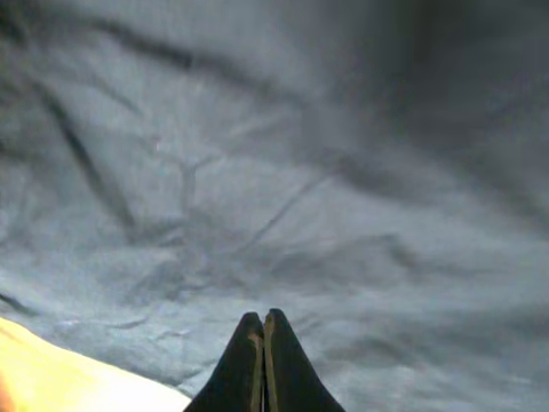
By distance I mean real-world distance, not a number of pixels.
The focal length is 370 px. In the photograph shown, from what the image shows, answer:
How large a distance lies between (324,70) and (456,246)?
0.305ft

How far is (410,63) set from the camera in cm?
13.9

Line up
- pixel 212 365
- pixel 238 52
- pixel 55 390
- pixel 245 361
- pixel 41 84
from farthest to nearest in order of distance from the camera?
pixel 55 390 > pixel 212 365 > pixel 41 84 > pixel 238 52 > pixel 245 361

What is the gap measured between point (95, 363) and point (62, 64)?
0.682 feet

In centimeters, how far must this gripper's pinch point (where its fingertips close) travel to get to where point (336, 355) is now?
12.0

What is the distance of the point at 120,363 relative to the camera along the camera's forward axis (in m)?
0.259

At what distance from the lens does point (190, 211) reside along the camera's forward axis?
196 millimetres

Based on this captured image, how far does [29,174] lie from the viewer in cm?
22.3

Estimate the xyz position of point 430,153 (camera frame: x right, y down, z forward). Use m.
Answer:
(0.062, -0.021, 0.151)

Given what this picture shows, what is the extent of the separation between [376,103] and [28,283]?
26.4cm

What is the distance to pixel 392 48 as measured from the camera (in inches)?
5.42

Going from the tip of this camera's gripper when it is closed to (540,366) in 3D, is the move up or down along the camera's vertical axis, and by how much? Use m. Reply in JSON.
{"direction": "down", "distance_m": 0.037}

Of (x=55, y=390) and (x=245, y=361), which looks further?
(x=55, y=390)

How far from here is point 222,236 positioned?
0.195m

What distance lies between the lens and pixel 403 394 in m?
0.195

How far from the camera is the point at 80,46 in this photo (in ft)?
0.593

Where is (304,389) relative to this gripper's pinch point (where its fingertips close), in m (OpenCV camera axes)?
(0.008, -0.004, -0.034)

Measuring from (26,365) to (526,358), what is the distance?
35.0 cm

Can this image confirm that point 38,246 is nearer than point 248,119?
No

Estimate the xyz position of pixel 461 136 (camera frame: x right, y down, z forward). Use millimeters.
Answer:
(72, -27, 145)

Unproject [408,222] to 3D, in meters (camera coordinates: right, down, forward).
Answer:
(0.058, 0.007, 0.163)

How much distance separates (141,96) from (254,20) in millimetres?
69

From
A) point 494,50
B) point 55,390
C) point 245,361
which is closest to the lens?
point 245,361

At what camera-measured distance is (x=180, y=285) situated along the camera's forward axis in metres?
0.216

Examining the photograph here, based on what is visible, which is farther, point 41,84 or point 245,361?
point 41,84

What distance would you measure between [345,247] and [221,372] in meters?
0.118

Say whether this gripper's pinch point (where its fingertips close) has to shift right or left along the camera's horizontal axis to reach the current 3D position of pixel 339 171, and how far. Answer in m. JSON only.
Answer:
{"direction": "right", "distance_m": 0.032}
